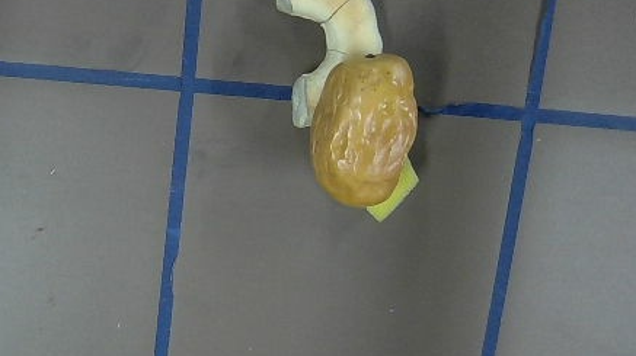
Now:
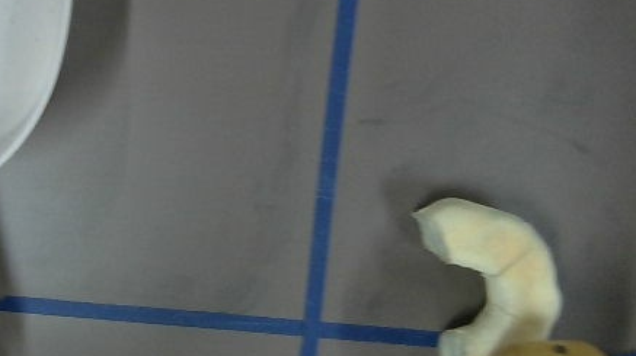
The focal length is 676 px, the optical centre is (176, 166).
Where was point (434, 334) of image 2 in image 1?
[288, 89]
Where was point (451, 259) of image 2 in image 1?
[293, 9]
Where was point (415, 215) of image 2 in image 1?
out of view
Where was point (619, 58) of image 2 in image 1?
out of view
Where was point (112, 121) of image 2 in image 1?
out of view
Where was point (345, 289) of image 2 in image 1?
[215, 49]
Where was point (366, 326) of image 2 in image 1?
[232, 82]
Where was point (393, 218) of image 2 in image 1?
out of view
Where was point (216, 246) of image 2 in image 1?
[107, 10]
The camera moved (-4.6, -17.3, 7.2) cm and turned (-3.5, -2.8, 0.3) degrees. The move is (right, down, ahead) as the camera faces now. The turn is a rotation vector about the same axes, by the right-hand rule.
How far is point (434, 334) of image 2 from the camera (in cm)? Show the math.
Same point in image 1: (288, 89)
Lens distortion: small
Without the rotation = (288, 89) rotated by (3.5, 2.8, -0.3) degrees = (323, 45)
Shift in y = 45 - 334 = -289 px
Pixels from centre = 45 - 166 = -121 px
Depth = (focal length * move down - pixels from centre * move ahead) / shift = (676 * (-17.3) - (-121) * 7.2) / (-289) = (-11694.8 - (-871.2)) / (-289) = -10823.6 / (-289) = 37.5 cm
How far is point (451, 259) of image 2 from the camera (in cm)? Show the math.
Same point in image 1: (293, 9)
Lens distortion: small
Without the rotation = (293, 9) rotated by (3.5, 2.8, -0.3) degrees = (329, -38)
Shift in y = -38 - 259 = -297 px
Pixels from centre = -38 - 166 = -204 px
Depth = (focal length * move down - pixels from centre * move ahead) / shift = (676 * (-17.3) - (-204) * 7.2) / (-297) = (-11694.8 - (-1468.8)) / (-297) = -10226 / (-297) = 34.4 cm
